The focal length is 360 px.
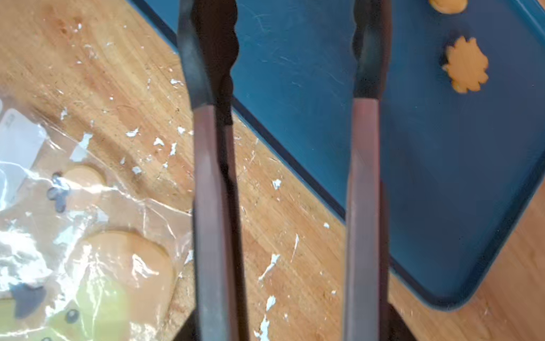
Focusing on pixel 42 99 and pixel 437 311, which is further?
pixel 437 311

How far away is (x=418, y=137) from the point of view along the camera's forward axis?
297mm

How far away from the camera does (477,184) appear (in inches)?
12.24

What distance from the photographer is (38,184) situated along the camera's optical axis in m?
0.24

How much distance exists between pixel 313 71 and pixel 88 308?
0.22 metres

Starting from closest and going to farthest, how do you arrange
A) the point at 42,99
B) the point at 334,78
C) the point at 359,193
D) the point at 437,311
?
the point at 359,193, the point at 42,99, the point at 334,78, the point at 437,311

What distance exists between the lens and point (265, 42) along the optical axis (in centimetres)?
26.7

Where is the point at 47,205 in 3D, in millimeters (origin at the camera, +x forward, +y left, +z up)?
(246, 145, -19)

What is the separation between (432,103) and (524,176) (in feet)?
0.37

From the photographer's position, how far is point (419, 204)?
0.30 meters

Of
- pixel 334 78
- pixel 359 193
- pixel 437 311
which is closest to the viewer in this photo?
pixel 359 193

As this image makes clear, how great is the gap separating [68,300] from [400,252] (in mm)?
239

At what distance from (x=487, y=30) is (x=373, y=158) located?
1.028ft

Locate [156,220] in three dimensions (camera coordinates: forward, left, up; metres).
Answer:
(0.260, 0.079, -0.030)

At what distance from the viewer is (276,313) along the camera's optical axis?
0.28 meters

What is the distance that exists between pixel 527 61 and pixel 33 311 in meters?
0.44

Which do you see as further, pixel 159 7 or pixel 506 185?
pixel 506 185

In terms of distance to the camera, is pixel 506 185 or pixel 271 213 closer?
pixel 271 213

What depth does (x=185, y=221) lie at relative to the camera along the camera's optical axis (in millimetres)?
265

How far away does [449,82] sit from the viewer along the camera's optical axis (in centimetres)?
30.3

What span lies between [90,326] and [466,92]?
0.32 metres

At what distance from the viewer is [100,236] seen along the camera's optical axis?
25.3cm

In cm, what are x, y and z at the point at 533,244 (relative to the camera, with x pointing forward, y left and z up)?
(32.9, -24.2, -6.2)
